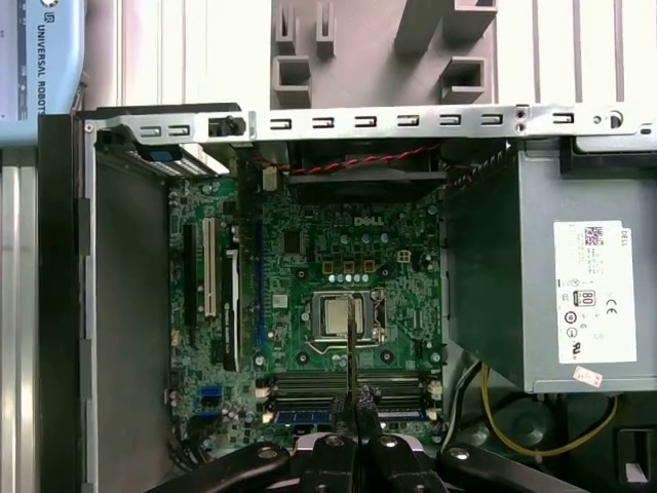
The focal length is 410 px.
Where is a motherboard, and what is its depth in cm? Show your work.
Pixel: (270, 269)
Edges: (170, 314), (440, 314)
Size in the image = 440 − 170 = 270 px
Real size ≈ 24.4 cm
Depth = focal length × real size / size in the image = 410 × 24.4 / 270 = 37.1 cm
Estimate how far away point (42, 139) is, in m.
0.21
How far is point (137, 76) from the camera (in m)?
0.39
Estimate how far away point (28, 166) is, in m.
0.39
